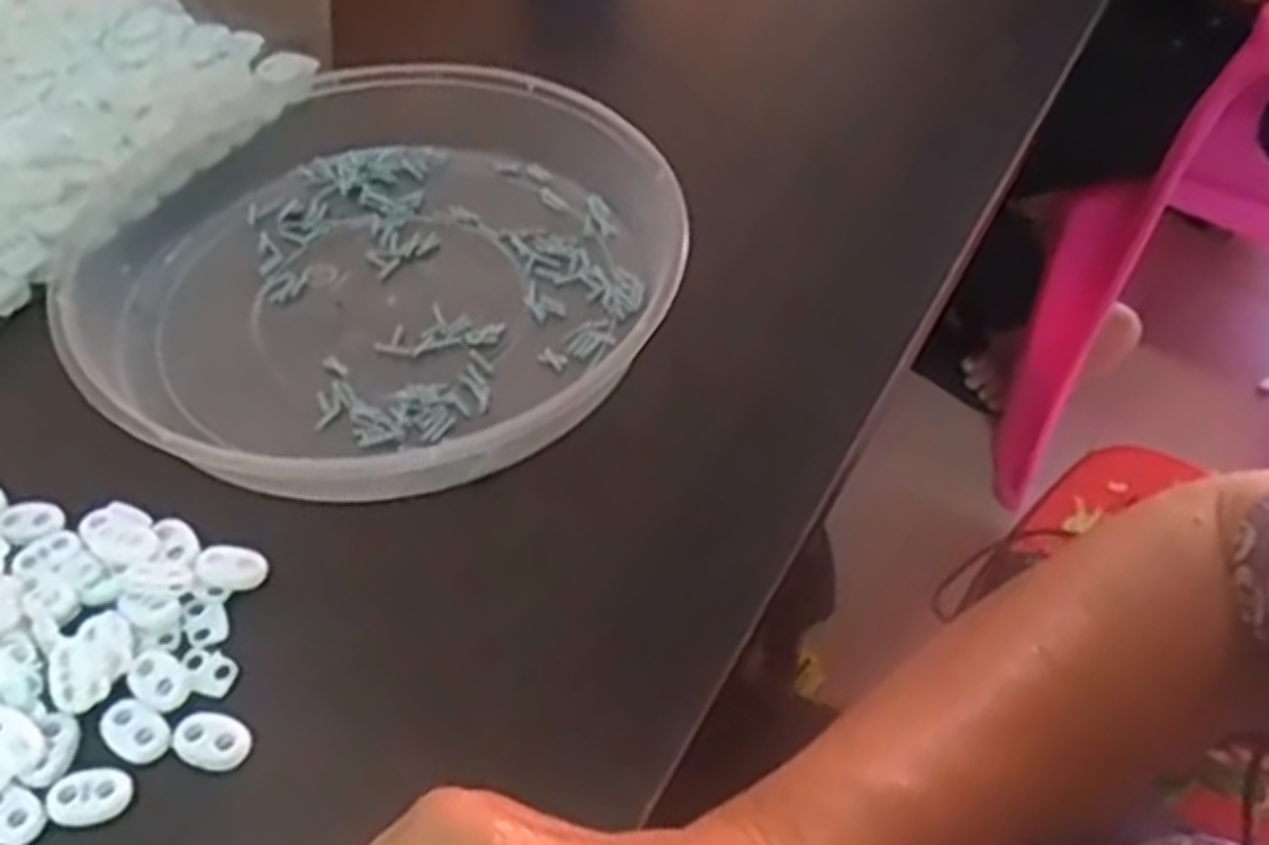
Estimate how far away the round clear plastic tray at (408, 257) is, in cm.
47.9
